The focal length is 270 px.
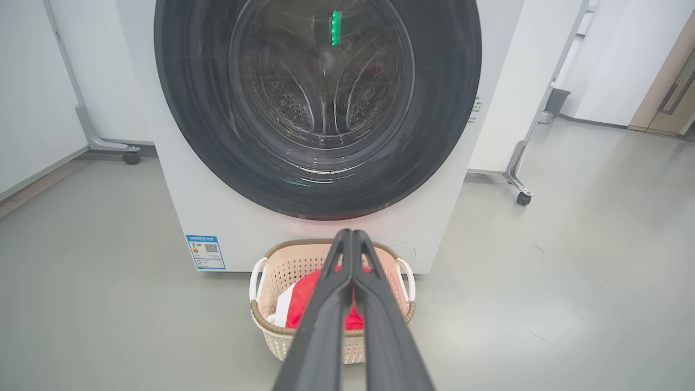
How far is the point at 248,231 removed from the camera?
23.38 inches

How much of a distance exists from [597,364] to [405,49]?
3.006ft

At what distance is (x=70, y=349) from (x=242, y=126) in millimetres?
480

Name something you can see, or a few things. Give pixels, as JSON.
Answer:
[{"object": "basket", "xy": [260, 320]}]

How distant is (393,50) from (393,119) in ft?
0.37

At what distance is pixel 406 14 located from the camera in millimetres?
383

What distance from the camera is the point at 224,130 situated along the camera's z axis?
1.532ft

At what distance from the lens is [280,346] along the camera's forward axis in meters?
0.44

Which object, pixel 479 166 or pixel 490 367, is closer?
pixel 490 367

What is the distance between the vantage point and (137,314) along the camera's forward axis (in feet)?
1.64

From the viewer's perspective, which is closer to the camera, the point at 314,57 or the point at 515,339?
the point at 314,57

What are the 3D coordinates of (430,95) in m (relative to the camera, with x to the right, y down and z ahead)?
(0.136, -0.191, 0.442)

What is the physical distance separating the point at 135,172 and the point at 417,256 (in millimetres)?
975

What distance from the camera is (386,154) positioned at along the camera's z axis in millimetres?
498

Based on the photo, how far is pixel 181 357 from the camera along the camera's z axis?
46.2 cm

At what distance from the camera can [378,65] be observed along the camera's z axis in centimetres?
45.1

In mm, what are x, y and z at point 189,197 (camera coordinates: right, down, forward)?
(-335, -24, 549)
